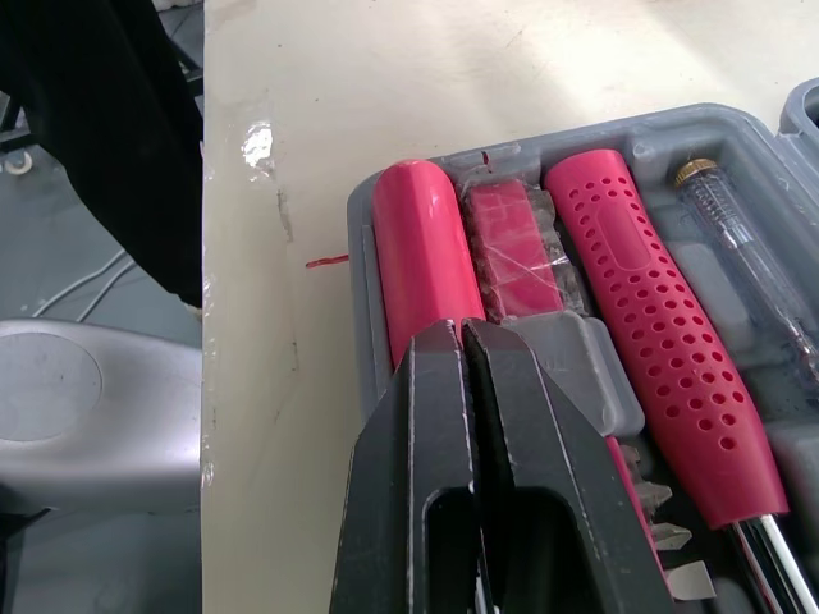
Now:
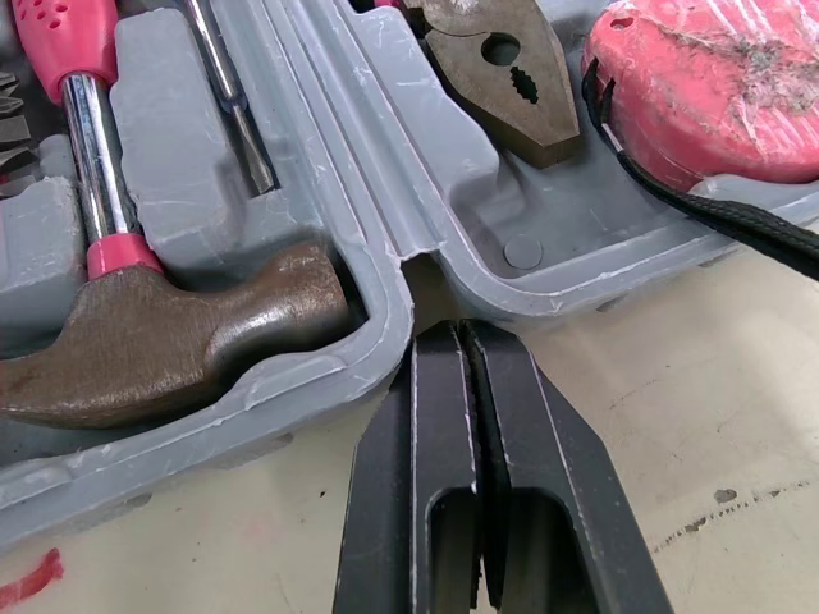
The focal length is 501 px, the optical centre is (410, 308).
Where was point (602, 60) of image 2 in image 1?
out of view
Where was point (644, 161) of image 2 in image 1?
out of view
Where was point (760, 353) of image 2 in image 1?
out of view
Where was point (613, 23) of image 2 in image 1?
out of view
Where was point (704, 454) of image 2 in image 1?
out of view
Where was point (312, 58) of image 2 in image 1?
out of view
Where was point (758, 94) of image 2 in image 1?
out of view
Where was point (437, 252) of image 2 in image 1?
out of view
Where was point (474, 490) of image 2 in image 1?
on the gripper
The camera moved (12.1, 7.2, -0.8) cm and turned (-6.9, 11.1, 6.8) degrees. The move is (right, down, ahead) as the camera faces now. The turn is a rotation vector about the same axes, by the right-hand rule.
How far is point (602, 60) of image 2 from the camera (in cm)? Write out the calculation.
Same point in image 1: out of view, so can't triangulate
Depth: about 11.0 cm
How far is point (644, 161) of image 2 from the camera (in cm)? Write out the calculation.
Same point in image 1: out of view, so can't triangulate
Depth: about 10.5 cm
